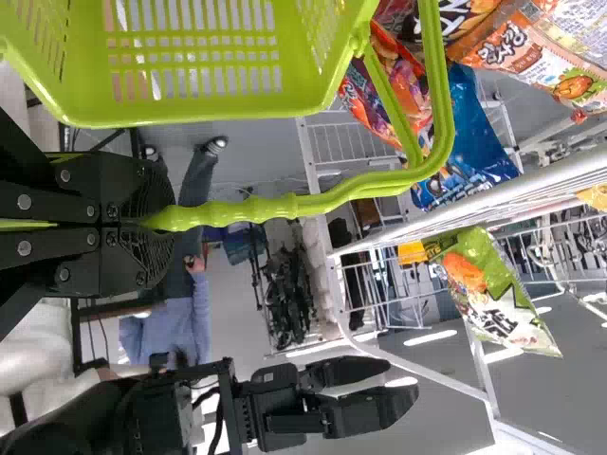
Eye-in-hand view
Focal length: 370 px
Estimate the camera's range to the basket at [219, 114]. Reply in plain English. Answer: That's 11.7 inches.
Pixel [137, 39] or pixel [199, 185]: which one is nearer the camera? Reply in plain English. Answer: That's pixel [137, 39].
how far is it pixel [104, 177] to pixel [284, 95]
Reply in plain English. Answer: Just about 7.9 inches.
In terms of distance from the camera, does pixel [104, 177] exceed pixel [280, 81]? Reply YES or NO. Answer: NO.
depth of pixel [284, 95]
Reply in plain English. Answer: 12.4 inches, roughly.
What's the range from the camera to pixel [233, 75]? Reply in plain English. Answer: About 12.5 inches from the camera.
